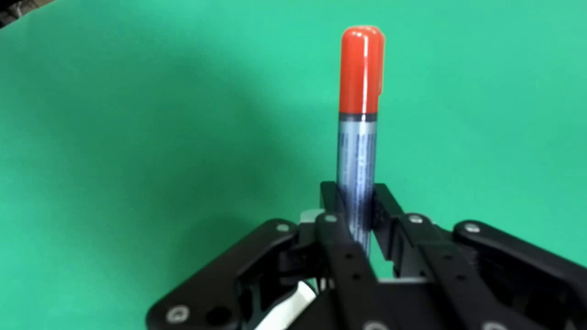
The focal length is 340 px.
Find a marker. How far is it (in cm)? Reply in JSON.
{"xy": [363, 38], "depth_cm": 14.4}
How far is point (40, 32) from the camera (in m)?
0.339
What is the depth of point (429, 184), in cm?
35.1
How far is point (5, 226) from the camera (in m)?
0.292
